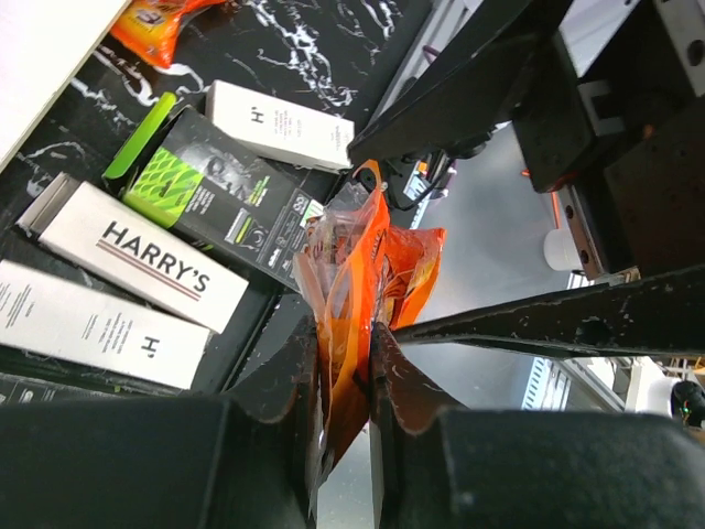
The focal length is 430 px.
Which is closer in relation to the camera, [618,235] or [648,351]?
[648,351]

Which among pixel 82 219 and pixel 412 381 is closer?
pixel 412 381

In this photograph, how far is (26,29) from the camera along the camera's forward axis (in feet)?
1.02

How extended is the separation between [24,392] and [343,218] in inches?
11.83

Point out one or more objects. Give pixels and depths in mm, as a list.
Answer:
- orange snack packet (364,276): 120 mm

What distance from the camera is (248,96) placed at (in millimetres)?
439

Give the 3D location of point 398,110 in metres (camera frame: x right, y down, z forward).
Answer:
(0.017, -0.060, 0.163)

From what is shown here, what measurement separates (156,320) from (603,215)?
342mm

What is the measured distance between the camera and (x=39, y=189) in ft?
1.17

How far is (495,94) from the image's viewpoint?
15.7 centimetres

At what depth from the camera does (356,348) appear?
0.377 feet

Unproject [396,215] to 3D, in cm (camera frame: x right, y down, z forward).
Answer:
(5.6, -7.2, 58.0)

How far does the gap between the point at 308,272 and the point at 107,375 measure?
0.30 m

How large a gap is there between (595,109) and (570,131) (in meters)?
0.01

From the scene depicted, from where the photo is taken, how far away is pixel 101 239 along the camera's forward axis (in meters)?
0.35

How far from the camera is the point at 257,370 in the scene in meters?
0.09

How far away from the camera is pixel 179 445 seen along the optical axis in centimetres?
3.2

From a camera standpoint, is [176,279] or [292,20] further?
[292,20]
